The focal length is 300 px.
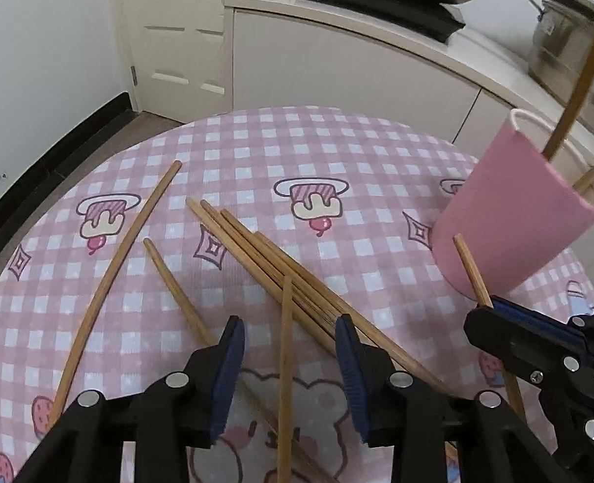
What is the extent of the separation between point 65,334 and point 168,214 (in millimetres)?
105

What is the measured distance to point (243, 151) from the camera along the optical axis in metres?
0.234

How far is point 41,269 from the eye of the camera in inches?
6.04

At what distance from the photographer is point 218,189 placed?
209 millimetres

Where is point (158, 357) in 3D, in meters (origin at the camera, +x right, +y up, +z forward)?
(-0.073, -0.061, 0.141)

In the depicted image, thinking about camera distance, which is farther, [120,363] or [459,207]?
[459,207]

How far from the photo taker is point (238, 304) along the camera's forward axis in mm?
164

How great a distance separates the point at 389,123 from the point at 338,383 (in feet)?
0.834

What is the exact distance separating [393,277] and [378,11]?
0.395 metres

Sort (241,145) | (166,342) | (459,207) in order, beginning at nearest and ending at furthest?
1. (166,342)
2. (459,207)
3. (241,145)

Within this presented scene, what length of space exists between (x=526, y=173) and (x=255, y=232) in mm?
161

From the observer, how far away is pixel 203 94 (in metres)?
1.166

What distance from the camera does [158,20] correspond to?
35.89 inches

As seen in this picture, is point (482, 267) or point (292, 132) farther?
point (292, 132)

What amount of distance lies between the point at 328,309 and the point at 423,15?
0.412m

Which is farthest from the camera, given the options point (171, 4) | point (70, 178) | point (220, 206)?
point (70, 178)

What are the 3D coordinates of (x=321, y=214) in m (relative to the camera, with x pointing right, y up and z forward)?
(0.017, 0.018, 0.206)

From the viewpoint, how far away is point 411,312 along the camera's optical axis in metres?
0.174

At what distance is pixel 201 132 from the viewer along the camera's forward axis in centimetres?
24.3

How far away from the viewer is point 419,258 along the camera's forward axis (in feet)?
0.646

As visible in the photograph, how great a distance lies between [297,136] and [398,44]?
222 mm

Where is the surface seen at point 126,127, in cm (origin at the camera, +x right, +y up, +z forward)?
(-87.8, 59.4, 131.2)

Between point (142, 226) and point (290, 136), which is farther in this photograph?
point (290, 136)
